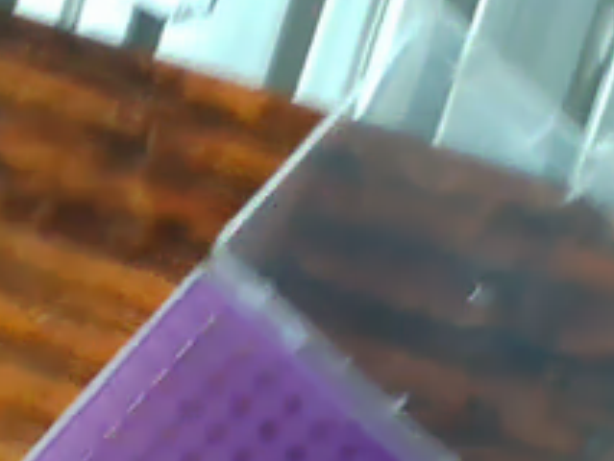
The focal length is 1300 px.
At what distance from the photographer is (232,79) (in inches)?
13.76

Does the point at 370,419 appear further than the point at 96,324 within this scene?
No

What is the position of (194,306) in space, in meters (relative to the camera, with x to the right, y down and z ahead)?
(-0.027, 0.018, 0.305)

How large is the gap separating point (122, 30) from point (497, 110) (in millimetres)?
102

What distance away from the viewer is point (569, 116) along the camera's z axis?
0.35 meters

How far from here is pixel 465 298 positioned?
349mm

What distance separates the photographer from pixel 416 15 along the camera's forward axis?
0.35 metres

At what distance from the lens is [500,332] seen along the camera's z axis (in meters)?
0.35

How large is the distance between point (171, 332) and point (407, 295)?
74 mm

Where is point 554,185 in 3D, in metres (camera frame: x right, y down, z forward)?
(0.066, -0.012, 0.352)

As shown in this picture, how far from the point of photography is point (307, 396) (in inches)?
11.96

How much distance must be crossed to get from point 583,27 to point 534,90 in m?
0.02

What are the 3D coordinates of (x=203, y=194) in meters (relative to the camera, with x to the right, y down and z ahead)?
(-0.028, -0.010, 0.349)

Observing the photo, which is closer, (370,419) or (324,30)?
(370,419)

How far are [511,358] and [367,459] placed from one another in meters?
0.06

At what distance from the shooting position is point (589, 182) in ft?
1.16

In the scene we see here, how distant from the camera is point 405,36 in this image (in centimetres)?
35.2

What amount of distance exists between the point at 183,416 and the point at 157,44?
104 mm

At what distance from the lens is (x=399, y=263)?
0.35m

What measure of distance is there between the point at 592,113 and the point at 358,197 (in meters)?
0.07
